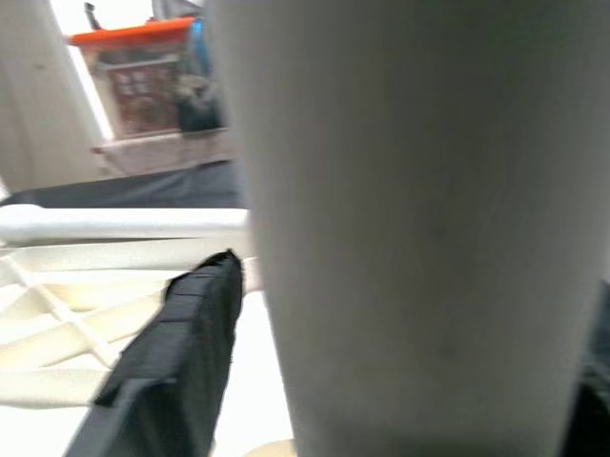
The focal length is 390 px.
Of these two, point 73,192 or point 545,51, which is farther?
point 73,192

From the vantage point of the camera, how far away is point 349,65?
0.04 m

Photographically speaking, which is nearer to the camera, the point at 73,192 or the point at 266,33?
the point at 266,33

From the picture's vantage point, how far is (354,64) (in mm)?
41

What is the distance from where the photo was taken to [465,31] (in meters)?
0.04

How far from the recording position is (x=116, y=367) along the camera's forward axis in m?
0.06

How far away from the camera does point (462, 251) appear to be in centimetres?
4.9

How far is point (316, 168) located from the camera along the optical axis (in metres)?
0.05

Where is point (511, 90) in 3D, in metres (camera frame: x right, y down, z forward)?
(0.022, -0.014, 0.042)

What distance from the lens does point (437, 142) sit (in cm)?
4.4

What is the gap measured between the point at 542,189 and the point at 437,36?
23 millimetres

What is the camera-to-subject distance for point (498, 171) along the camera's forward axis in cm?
4.5

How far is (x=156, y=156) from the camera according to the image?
1028mm

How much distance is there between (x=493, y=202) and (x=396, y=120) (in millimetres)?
16

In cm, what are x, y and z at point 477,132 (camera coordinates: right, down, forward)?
(1.9, -1.0, 4.3)

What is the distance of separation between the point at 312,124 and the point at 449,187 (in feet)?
0.06

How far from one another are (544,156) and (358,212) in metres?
0.02

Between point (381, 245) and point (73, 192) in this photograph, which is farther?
point (73, 192)

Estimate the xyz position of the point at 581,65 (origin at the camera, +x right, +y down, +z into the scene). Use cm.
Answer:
(3.1, -1.7, 4.4)
